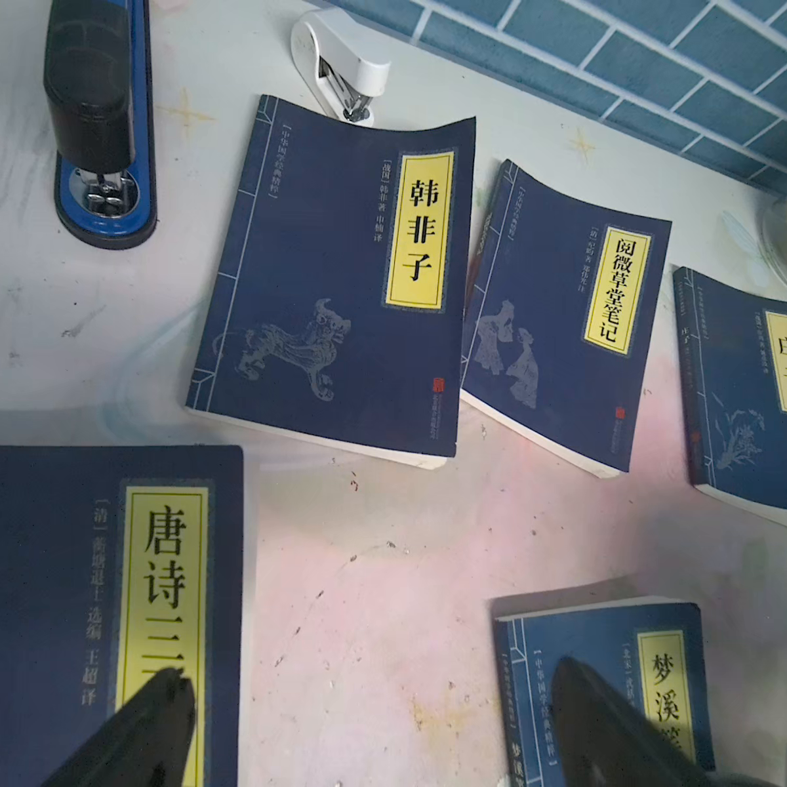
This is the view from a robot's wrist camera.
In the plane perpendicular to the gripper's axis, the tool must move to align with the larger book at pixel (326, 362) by two centimetres left and one centimetre up.
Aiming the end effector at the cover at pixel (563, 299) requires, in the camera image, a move up.
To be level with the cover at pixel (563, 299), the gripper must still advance twenty-four centimetres.
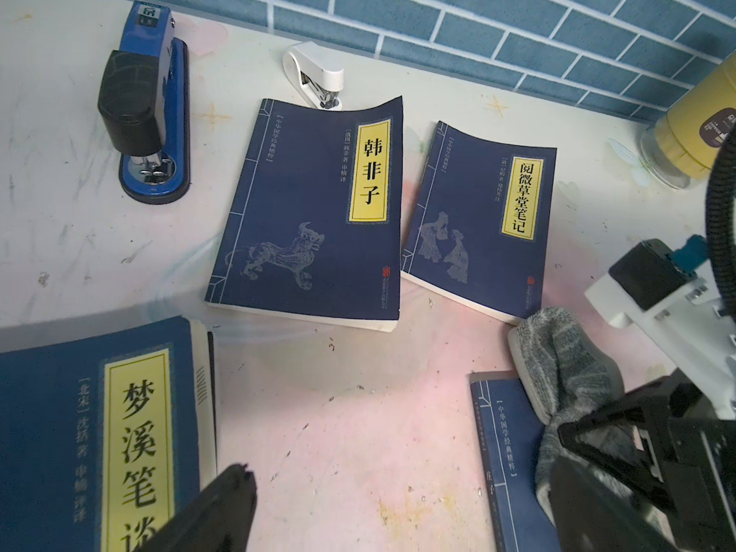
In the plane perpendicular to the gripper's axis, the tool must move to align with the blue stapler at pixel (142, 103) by fifteen centimetres left and nine centimetres up.
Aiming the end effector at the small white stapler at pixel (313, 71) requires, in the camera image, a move up.
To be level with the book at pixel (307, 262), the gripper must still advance sixteen centimetres.
